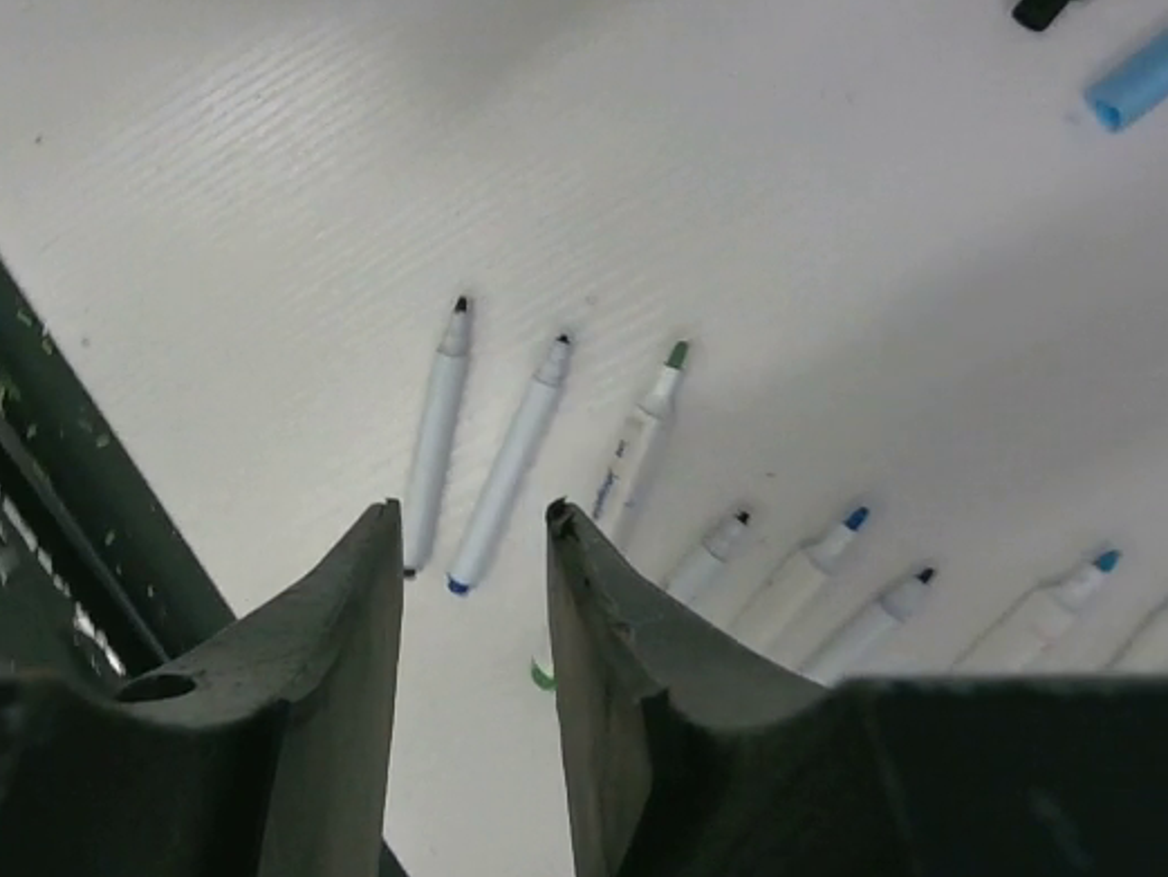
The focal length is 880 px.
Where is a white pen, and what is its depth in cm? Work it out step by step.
Pixel: (543, 391)
Edge pixels: (457, 593), (567, 338)
Span in the image = √((567 − 457)² + (593 − 338)²) = 278 px
Physical span ≈ 8.4 cm
Depth = focal length × physical span ÷ span in the image = 880 × 8.4 ÷ 278 = 26.6 cm
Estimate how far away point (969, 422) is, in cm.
23.1
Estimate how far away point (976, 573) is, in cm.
24.2
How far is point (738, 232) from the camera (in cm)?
22.7
